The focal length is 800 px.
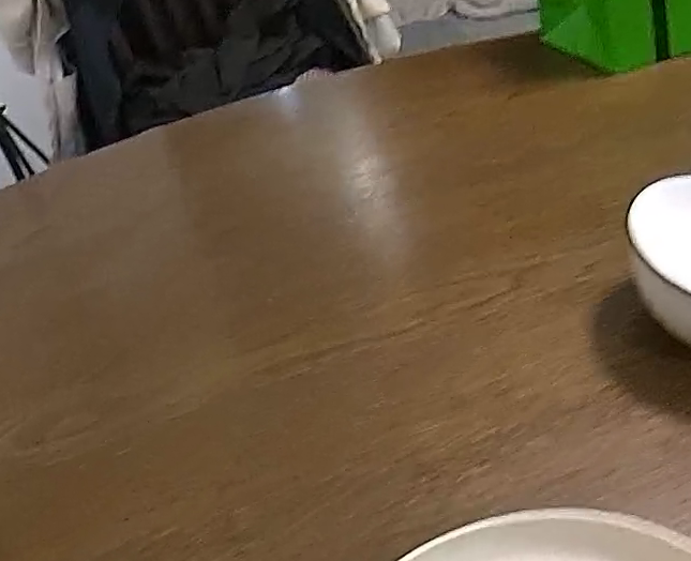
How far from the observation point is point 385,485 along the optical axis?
1.282 ft

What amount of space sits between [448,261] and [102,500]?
0.876 ft

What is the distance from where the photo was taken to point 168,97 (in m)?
1.372

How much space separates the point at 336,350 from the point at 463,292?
0.091 metres

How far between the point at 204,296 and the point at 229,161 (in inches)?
7.13

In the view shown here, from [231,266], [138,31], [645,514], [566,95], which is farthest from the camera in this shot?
[138,31]

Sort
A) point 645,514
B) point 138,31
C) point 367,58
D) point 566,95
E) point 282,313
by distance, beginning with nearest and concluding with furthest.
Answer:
point 645,514 → point 282,313 → point 566,95 → point 138,31 → point 367,58

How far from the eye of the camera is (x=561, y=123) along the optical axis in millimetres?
657

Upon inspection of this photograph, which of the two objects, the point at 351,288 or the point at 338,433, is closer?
the point at 338,433

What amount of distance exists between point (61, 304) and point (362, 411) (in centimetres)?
25.2

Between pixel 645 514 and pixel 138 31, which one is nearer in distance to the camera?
pixel 645 514

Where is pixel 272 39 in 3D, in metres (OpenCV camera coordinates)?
(-0.116, -0.455, 1.441)

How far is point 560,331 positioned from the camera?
0.462m

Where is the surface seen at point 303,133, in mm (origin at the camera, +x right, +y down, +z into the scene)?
(-32, -130, 693)

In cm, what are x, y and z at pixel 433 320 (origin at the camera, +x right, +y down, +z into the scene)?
(5.3, 2.3, 48.2)

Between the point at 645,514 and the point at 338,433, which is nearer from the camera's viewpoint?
the point at 645,514

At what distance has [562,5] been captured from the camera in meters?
0.745

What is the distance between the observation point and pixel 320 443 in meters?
0.417

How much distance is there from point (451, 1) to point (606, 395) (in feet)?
9.315

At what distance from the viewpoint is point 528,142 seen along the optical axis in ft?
2.079

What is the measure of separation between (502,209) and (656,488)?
25.0 cm

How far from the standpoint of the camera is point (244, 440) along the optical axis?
16.80 inches

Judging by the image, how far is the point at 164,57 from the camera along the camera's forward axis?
4.751 feet
